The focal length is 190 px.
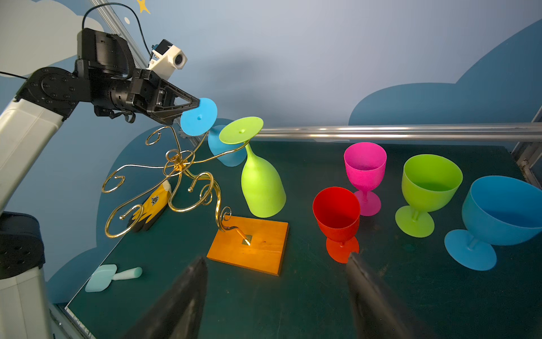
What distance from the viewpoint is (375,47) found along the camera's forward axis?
0.477 meters

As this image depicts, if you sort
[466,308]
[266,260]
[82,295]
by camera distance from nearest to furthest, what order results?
[466,308]
[266,260]
[82,295]

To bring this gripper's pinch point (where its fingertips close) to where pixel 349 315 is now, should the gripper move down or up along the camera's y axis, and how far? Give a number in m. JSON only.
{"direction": "down", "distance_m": 0.241}

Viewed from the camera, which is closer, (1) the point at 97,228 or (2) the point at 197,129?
(2) the point at 197,129

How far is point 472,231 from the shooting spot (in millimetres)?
322

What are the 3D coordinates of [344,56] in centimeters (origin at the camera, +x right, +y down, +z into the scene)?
(19.3, -25.1, 51.5)

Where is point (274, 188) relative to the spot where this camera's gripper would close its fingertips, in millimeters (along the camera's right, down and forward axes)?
(4, 8, 269)

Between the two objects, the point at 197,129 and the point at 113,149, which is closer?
the point at 197,129

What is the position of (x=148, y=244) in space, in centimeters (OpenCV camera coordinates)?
(-42.8, 28.5, 65.0)

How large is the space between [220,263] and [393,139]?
0.599 m

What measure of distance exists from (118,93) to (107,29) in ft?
1.901

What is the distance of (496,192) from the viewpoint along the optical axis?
0.312 m

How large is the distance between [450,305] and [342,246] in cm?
19.3

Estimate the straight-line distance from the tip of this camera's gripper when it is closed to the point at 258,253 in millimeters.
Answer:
441

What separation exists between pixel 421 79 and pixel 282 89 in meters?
0.386

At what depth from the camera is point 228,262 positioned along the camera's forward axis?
50.4 cm

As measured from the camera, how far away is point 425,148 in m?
0.570

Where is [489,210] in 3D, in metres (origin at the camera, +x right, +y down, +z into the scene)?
(0.368, 0.089, 0.323)

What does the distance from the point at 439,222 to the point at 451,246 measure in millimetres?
53

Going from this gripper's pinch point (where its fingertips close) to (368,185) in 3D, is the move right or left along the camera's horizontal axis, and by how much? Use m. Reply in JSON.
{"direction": "right", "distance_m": 0.211}

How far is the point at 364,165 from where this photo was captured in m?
0.459

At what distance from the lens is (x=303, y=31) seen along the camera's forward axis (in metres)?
0.511

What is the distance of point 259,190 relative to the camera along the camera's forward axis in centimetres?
34.7

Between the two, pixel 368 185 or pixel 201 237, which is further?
pixel 201 237

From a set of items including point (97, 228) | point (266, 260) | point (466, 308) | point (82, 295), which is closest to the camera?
point (466, 308)

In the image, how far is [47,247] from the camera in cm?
59.5

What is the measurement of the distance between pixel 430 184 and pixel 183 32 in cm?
80.3
